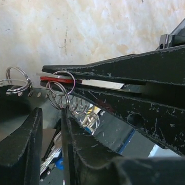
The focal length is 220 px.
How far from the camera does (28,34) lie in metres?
0.20

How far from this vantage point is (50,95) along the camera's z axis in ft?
0.49

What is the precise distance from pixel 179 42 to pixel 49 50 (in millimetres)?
115

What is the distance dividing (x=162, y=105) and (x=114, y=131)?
0.608 feet

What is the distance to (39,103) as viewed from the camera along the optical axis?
0.475ft

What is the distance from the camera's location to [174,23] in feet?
1.54

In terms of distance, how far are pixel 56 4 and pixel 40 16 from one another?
0.03 m

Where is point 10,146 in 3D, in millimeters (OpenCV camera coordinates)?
(-31, 21, 80)

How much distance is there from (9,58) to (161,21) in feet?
1.06

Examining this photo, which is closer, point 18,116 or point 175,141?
point 175,141

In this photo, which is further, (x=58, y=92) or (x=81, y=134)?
(x=58, y=92)

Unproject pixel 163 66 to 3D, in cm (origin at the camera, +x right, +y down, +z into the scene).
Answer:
(3.4, -1.3, 11.7)

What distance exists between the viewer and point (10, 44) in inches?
7.21

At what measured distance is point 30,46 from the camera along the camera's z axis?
200 mm

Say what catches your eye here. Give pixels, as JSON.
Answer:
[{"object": "keyring", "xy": [29, 85]}]

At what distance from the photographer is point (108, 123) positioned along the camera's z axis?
286 millimetres

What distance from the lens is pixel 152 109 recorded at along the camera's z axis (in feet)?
0.39

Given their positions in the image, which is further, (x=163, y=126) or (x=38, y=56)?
(x=38, y=56)
